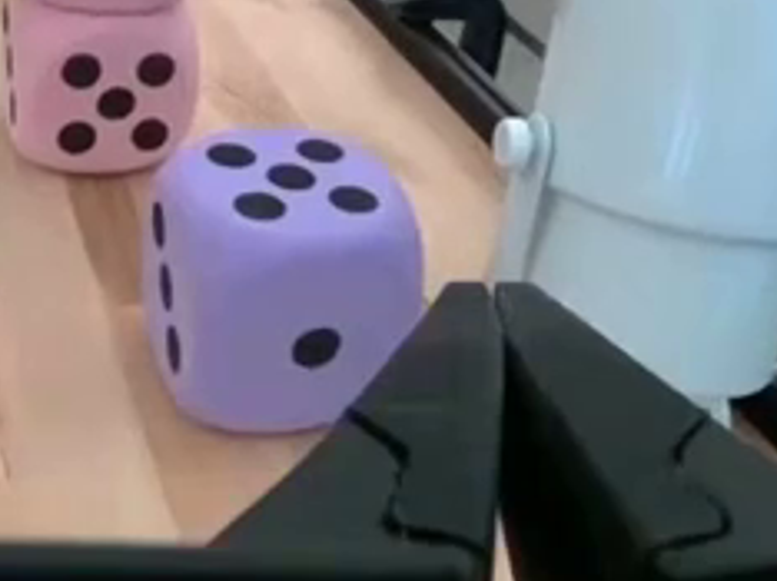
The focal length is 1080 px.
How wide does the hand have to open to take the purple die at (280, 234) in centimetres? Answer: 9.7 centimeters
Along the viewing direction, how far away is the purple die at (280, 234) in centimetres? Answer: 33.9 centimeters
